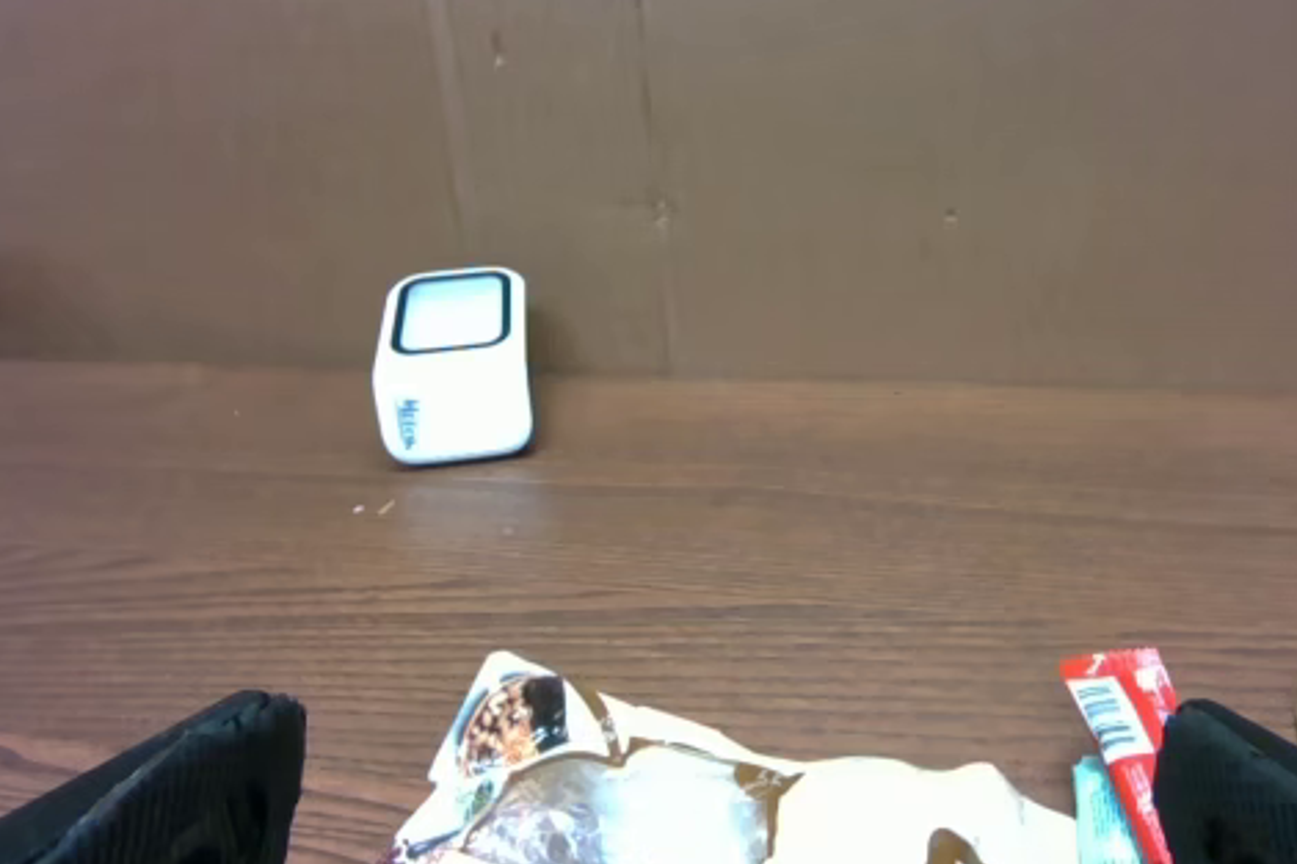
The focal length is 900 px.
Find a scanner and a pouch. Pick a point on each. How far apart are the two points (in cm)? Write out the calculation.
Scanner: pixel (453, 371), depth ≈ 52.4 cm
Pouch: pixel (713, 804), depth ≈ 26.6 cm
Difference in the image plane ≈ 21.1 cm
Depth difference = 52.4 − 26.6 = 25.8 cm
Distance = √(difference in the image plane² + depth difference²) = √(21.1² + 25.8²) = 33.3 cm
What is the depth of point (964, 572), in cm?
42.0
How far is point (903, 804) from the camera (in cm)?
25.5
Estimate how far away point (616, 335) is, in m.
0.649
